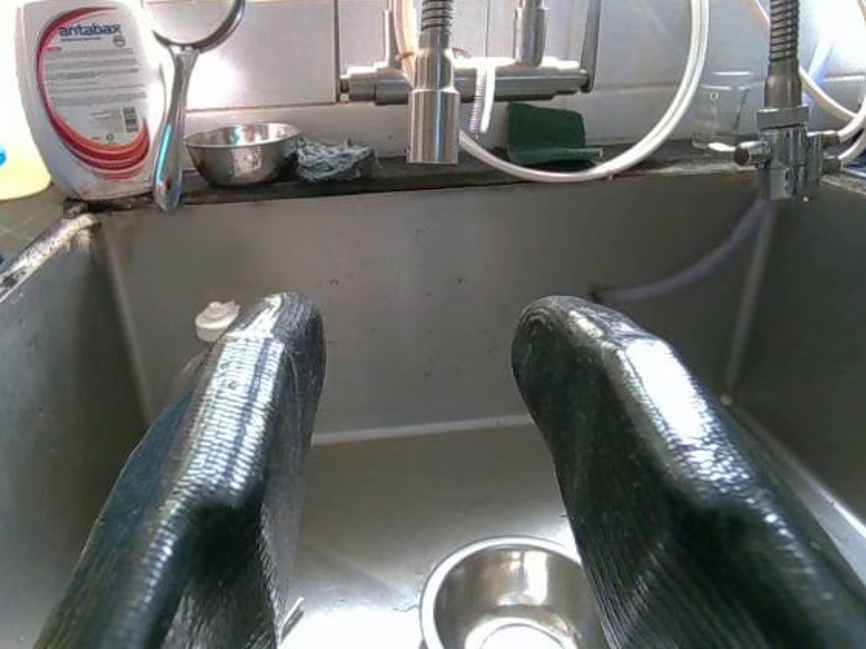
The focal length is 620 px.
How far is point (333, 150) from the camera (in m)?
0.458
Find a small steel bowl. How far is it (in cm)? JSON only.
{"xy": [239, 154], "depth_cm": 43.7}
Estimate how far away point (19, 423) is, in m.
0.314
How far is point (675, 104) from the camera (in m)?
0.480
